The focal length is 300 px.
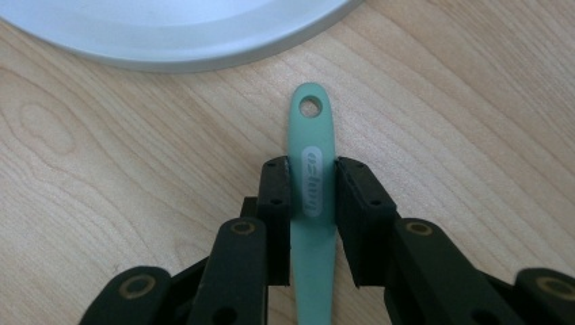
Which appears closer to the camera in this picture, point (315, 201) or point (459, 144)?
point (315, 201)

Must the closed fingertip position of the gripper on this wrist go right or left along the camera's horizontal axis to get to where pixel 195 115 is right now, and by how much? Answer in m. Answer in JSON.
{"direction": "left", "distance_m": 0.043}

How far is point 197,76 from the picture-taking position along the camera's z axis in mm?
109

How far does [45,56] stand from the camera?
0.355ft

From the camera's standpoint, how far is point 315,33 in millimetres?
105

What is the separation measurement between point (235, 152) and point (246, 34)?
4.1 cm

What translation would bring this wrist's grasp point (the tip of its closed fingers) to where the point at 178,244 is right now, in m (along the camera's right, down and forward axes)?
(-0.050, 0.025, 0.000)

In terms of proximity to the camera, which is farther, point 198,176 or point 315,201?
point 198,176

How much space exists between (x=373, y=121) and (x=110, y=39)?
96 millimetres

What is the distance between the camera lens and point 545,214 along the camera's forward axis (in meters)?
0.11

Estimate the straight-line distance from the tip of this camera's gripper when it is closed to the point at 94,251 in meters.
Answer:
0.09

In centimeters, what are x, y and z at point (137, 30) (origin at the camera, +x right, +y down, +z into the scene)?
(-5.0, -4.4, 9.8)

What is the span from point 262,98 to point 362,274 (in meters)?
0.07

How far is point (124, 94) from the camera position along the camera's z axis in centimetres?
10.9

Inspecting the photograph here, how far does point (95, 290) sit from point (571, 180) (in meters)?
0.19

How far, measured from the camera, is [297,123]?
0.09 metres

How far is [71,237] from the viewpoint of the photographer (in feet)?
0.37

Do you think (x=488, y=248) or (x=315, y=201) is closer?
(x=315, y=201)

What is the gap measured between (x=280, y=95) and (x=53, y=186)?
9.3 centimetres

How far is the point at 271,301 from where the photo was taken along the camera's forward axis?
0.330ft

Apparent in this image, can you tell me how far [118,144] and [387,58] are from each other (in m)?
0.10

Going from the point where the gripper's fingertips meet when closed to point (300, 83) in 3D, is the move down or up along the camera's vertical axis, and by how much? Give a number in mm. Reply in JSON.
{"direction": "up", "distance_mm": 36}

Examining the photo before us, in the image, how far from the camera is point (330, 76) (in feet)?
0.36

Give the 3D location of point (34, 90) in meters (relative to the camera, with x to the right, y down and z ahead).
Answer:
(-0.094, -0.027, 0.109)

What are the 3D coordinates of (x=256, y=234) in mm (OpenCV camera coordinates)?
(-7, 16, 66)
